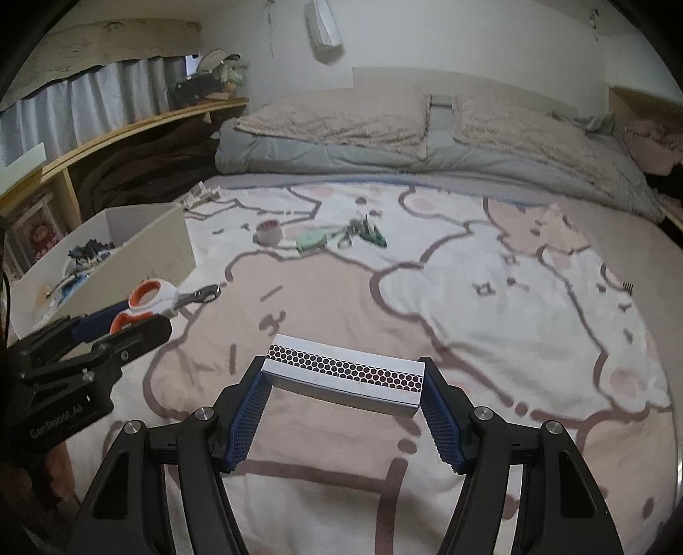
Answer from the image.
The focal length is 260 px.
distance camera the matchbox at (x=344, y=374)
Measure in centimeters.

9.7 cm from the camera.

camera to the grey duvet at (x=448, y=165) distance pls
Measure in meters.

0.729 m, roughly.

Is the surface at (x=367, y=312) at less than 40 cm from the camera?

Yes.

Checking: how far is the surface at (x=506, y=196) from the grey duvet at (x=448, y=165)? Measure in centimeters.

22.6 cm or so.

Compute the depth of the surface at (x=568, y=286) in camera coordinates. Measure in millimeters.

It's 275 mm away.

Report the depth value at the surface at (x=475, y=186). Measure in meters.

Close to 0.661 m.

